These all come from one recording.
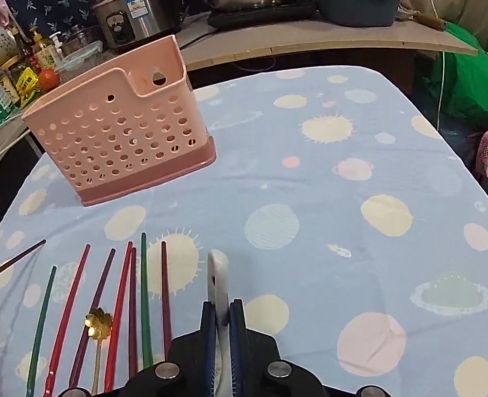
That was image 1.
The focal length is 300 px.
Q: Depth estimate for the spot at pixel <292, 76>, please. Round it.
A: 19 in
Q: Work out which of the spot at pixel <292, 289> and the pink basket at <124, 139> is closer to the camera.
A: The spot at pixel <292, 289>
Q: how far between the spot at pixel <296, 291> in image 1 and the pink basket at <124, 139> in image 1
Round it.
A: 9 in
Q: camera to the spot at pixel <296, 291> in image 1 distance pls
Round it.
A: 8 in
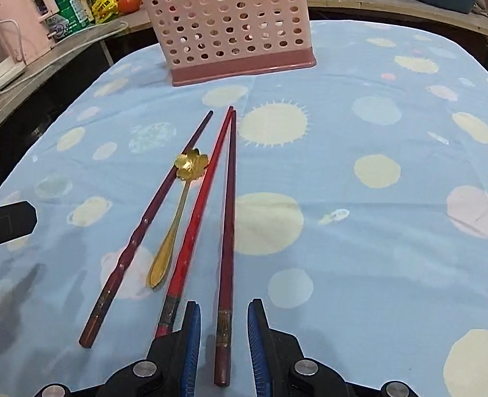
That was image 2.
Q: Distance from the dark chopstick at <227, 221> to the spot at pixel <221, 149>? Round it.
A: 3 in
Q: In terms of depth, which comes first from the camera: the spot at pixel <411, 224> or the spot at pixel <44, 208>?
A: The spot at pixel <411, 224>
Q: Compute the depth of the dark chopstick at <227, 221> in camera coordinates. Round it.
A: 8 in
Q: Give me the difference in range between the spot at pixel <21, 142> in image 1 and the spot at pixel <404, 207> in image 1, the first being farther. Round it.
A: 14 in
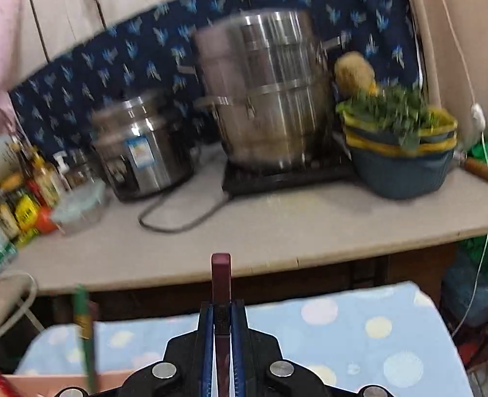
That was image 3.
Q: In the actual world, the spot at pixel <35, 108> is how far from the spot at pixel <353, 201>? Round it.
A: 45 in
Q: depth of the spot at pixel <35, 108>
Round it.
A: 37 in
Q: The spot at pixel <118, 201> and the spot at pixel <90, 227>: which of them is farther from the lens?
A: The spot at pixel <118, 201>
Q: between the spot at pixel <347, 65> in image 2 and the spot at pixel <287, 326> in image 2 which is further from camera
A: The spot at pixel <347, 65> in image 2
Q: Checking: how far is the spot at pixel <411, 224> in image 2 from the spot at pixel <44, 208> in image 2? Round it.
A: 12 in
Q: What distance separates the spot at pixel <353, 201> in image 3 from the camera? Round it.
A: 22 in
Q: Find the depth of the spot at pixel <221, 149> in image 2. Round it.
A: 10 in
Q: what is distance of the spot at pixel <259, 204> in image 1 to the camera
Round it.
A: 11 in
